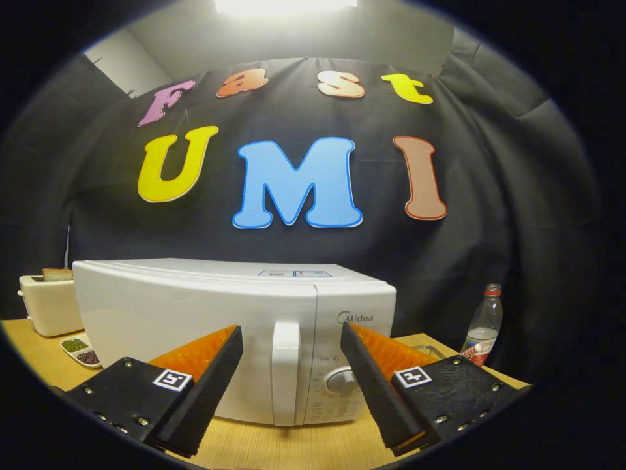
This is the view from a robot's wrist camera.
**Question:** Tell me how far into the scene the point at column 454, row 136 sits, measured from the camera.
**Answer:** around 55.9cm

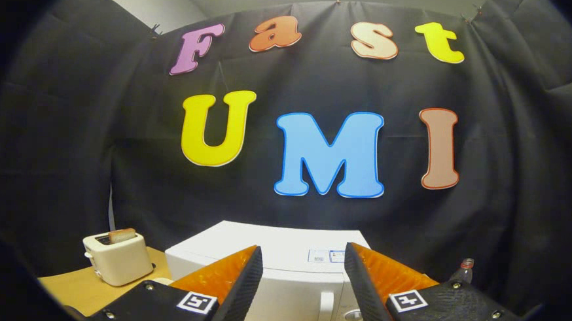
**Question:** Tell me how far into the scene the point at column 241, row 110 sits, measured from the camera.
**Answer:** around 71.5cm

